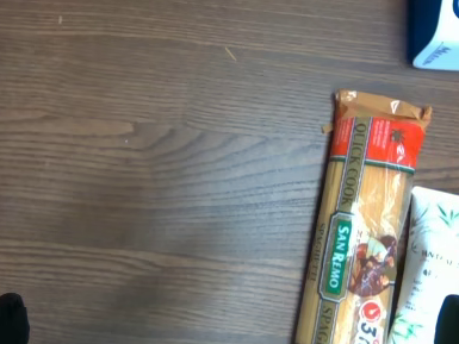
> how far sideways is the white tube from the tool tip
Report lengths in centimeters. Just the number. Use signs: + is right.
21.1
> I need the approach-axis distance from the fingertips to the white tube. Report lengths in centimeters. Just the number.
23.7
